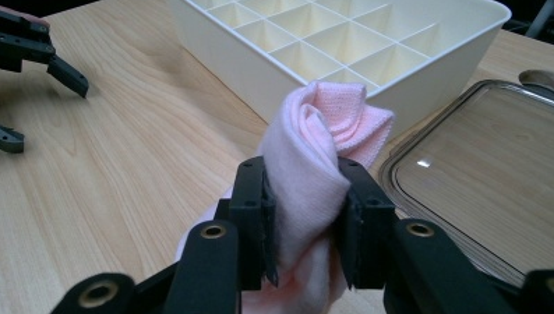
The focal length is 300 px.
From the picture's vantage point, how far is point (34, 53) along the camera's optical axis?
0.28 meters

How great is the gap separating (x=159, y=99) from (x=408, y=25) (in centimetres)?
26.8

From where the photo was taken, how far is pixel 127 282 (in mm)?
55

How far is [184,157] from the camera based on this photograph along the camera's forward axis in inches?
9.90

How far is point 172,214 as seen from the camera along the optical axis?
8.47 inches

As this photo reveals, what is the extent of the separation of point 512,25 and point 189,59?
1.90 m

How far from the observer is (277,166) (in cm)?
8.7

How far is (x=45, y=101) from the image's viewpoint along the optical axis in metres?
0.31

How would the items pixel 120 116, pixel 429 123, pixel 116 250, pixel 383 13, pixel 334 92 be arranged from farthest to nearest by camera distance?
pixel 383 13 > pixel 120 116 > pixel 429 123 > pixel 116 250 > pixel 334 92

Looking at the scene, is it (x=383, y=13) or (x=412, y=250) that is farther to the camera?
(x=383, y=13)

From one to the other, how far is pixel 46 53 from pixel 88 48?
10.4cm

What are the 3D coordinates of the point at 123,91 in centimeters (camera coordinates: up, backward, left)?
(6.9, -31.5, 16.1)

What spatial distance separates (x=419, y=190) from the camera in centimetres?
22.2

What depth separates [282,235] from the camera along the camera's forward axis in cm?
8.4

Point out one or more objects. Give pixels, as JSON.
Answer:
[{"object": "clear flat lid", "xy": [479, 175]}]

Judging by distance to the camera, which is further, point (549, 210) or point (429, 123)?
point (429, 123)

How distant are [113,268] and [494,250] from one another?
24.1 centimetres

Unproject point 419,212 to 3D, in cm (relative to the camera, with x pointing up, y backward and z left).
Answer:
(-3.9, -21.0, -9.8)
